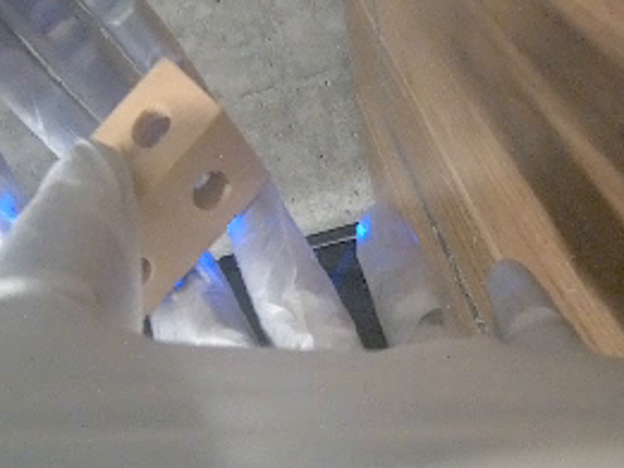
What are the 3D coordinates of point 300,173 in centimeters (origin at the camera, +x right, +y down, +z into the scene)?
(-1.8, -8.6, 89.3)

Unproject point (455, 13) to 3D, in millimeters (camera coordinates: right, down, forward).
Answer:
(74, -102, 291)

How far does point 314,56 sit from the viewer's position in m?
0.79

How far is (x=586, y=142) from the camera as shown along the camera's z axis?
0.18m

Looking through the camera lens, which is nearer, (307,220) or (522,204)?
(522,204)

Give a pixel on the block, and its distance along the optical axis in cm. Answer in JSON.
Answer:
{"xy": [170, 146], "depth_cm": 13.8}

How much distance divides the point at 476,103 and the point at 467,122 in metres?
0.02

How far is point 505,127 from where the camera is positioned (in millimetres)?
252

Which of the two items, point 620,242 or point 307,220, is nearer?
point 620,242

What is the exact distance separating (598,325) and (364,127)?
637 mm

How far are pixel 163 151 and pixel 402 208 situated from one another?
19.41 inches

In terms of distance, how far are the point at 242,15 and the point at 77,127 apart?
1.853 ft

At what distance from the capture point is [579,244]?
19.8 cm

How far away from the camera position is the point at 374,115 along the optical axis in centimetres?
67.8

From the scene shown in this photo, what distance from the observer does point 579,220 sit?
0.640 ft

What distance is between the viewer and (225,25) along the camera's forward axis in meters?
0.74

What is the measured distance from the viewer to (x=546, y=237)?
22.8 centimetres
